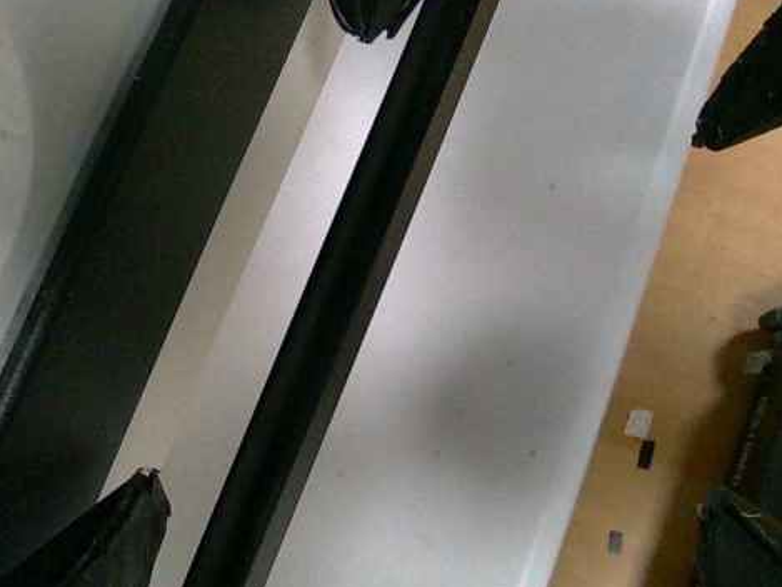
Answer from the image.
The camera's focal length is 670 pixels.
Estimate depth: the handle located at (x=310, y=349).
about 3.6 inches
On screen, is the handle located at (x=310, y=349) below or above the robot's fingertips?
above
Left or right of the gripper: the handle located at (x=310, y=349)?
left
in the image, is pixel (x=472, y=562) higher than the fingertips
no
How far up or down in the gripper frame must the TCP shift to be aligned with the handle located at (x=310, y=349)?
0.9 inches up
